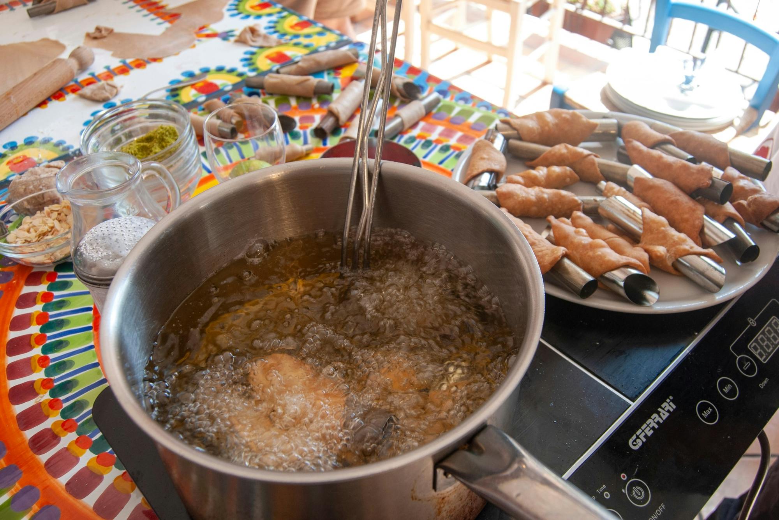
Work out how long the fried cannoli shell at (553,127) is. -> 10.2 cm
What distance separates the metal cannoli tube at (683,263) from the camera? -> 54.8 cm
Say the depth of the glass bowl of green pistachio powder at (149,139). -> 68.6 cm
Which is farther away in this picture, the glass pitcher with handle or the glass cup? -> the glass cup
Before I do anything, I need to know how wide the glass bowl of green pistachio powder at (149,139) is. -> 11.9 cm
